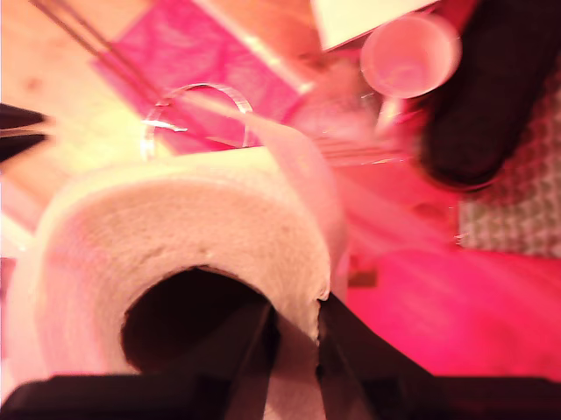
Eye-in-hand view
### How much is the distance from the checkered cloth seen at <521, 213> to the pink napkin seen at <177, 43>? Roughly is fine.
approximately 45 cm

